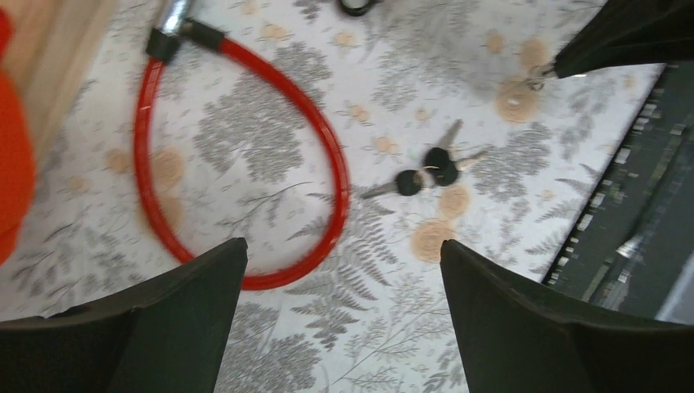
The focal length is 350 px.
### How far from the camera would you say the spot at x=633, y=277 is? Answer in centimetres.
34.1 centimetres.

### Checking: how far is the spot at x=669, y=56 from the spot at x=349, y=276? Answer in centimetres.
26.7 centimetres.

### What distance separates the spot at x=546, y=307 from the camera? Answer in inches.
3.1 inches.

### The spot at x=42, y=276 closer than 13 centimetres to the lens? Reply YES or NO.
NO.

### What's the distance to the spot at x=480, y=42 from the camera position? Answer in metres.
0.306 metres.

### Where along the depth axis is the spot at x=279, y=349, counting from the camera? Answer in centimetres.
31.7 centimetres.

